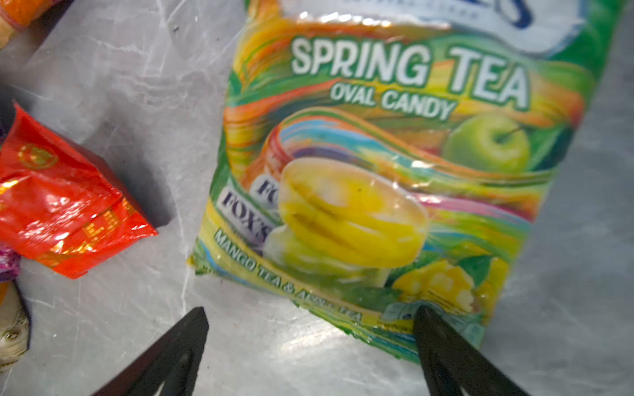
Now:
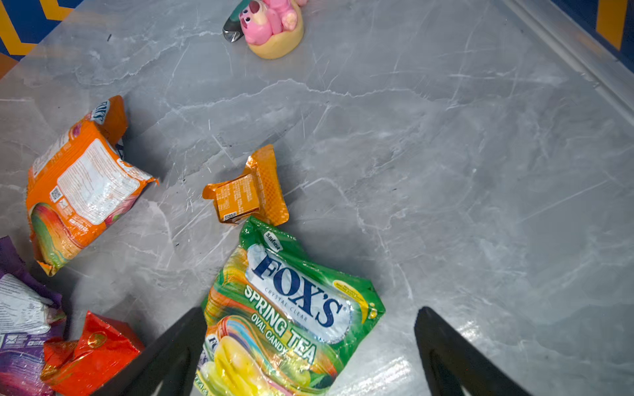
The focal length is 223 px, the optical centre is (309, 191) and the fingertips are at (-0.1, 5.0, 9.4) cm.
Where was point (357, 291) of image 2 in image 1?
out of view
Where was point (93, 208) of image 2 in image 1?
out of view
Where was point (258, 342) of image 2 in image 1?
[369, 129]
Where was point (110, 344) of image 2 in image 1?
[65, 170]
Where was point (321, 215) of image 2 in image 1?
out of view
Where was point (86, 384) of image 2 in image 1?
[33, 229]
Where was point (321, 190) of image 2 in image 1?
out of view
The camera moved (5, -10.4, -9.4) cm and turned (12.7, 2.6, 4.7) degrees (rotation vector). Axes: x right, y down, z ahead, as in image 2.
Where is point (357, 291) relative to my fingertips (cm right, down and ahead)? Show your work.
In image 1: out of view, so can't triangulate
Depth by eye ≈ 16.2 cm
Right of the camera ≈ 3.5 cm
Down from the camera ≈ 6.8 cm
Offset = (right, down, depth) - fingertips = (3.5, 6.8, 16.2) - (-0.1, 5.0, 9.4) = (3.6, 1.8, 6.8) cm
If I closed now, would that point be between the fingertips? no
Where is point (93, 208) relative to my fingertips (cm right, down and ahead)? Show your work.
In image 1: out of view, so can't triangulate
Depth by eye ≈ 22.0 cm
Right of the camera = (x - centre x) · depth / focal length = (93 - 309) · 22.0 / 223 = -21.3 cm
Down from the camera = (y - centre y) · depth / focal length = (208 - 191) · 22.0 / 223 = 1.7 cm
Offset = (right, down, depth) - fingertips = (-21.3, 1.7, 22.0) - (-0.1, 5.0, 9.4) = (-21.2, -3.3, 12.6) cm
If I closed now, would that point be between the fingertips? no
